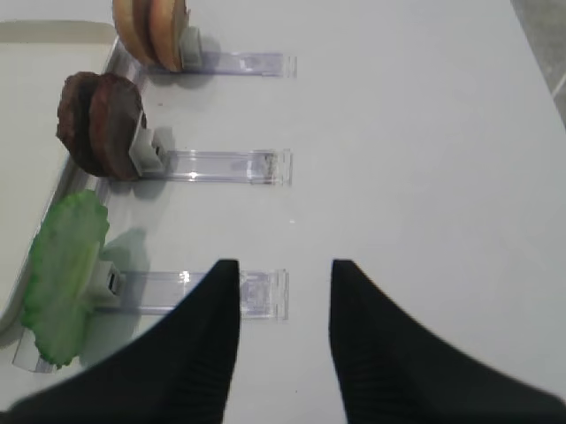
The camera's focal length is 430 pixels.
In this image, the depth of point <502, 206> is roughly 15.2 inches.
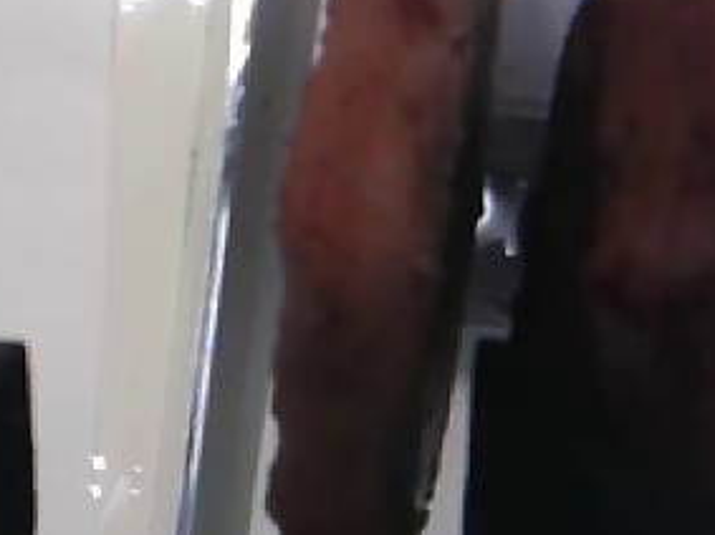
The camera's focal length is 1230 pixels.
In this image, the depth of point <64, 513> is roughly 8.9 inches.
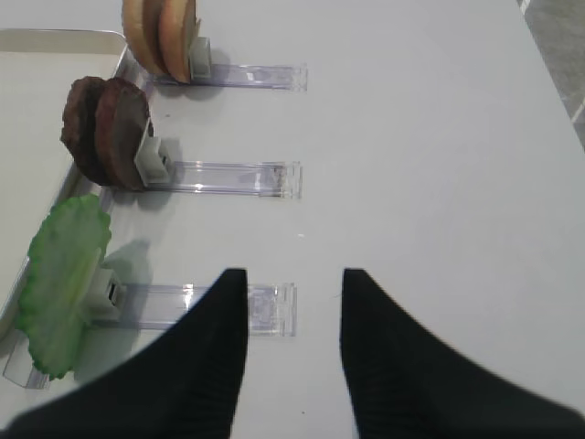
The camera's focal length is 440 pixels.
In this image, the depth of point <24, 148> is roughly 16.9 inches.
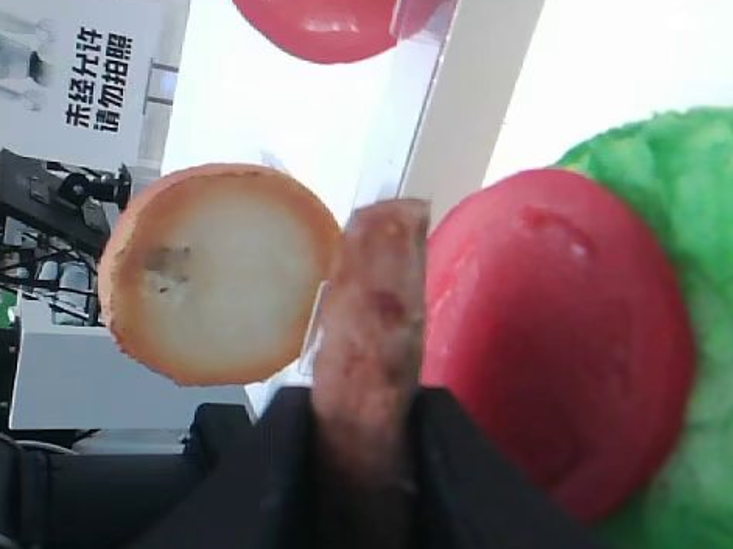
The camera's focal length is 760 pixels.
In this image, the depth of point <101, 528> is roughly 15.9 inches.
